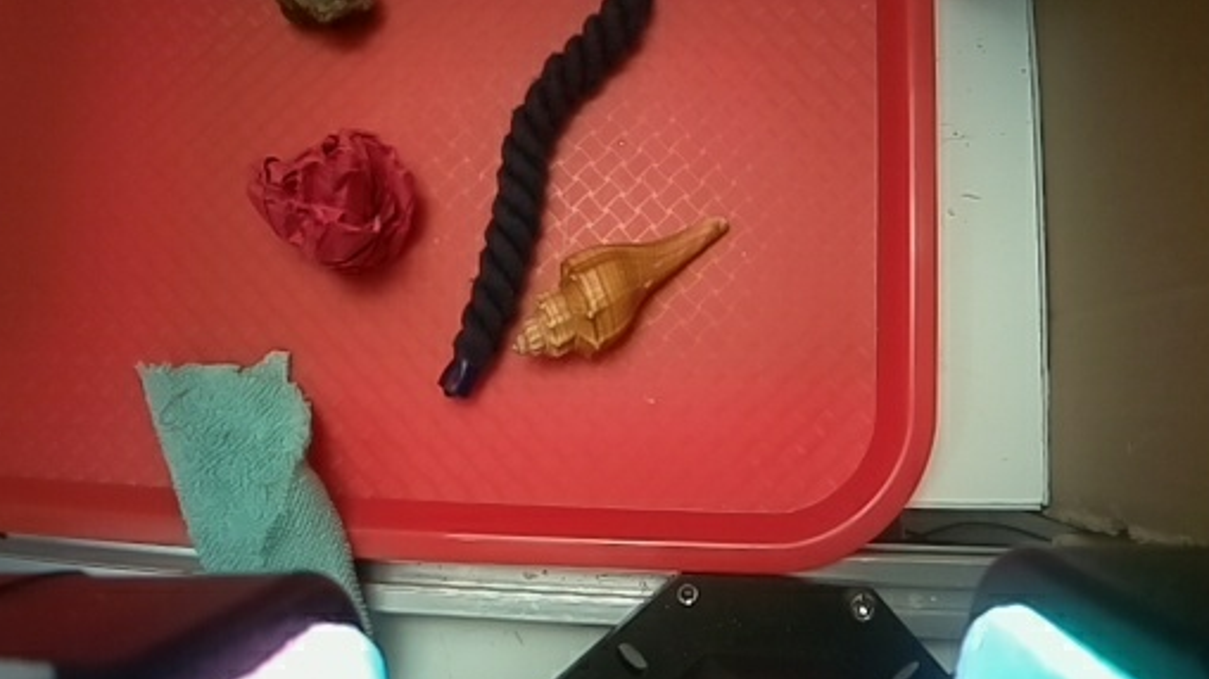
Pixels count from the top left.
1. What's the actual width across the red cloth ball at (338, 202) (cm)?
4.9 centimetres.
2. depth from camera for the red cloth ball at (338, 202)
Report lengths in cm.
26.1 centimetres.
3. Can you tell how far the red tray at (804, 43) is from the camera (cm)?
29.8 centimetres.
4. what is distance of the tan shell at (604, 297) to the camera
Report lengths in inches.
10.4 inches.
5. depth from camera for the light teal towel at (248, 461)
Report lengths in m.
0.276 metres.
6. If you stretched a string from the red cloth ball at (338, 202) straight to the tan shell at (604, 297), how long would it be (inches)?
3.7 inches.
